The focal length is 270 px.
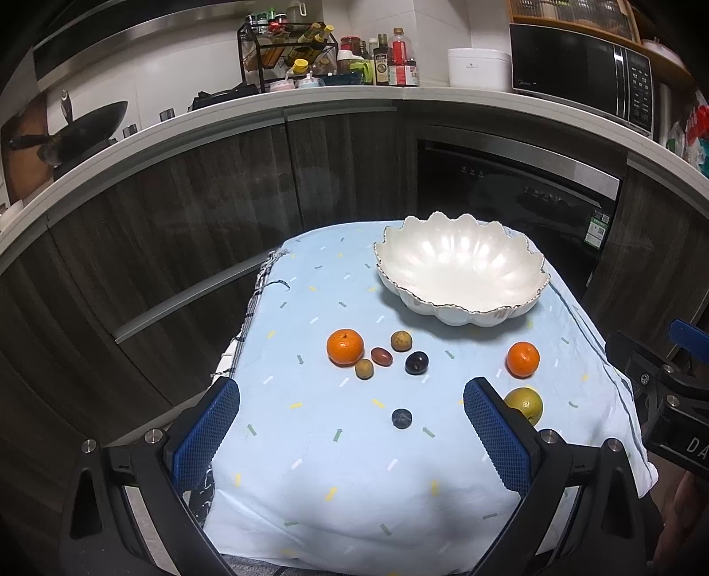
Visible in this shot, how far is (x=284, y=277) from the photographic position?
48.6 centimetres

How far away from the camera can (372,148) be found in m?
0.692

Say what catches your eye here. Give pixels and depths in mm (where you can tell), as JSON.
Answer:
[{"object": "spice rack", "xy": [284, 55]}, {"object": "cloth-covered table", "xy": [310, 488], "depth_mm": 218}, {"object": "green-yellow pear", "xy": [525, 406]}, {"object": "white scalloped bowl", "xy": [461, 270], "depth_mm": 458}, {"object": "wok", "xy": [84, 124]}, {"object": "small dark berry", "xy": [401, 418], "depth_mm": 261}]

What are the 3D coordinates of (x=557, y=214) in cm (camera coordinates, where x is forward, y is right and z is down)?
(48.0, 48.5, -20.3)

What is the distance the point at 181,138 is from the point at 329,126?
1.182 feet

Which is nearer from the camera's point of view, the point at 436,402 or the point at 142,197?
the point at 436,402

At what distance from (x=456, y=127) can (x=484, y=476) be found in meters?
0.761

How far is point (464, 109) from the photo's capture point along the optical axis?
20.91 inches

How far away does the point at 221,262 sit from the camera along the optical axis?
603 millimetres

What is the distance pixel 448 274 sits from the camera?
45.5 centimetres

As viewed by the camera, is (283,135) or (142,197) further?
(283,135)

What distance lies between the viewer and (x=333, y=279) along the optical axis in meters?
0.473

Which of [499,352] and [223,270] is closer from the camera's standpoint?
[499,352]

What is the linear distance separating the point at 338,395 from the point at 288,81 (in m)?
0.895

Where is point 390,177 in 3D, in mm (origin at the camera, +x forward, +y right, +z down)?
(787, 123, -390)

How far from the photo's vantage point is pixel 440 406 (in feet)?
0.906

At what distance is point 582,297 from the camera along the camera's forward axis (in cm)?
50.0

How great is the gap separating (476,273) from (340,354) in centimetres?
29.5
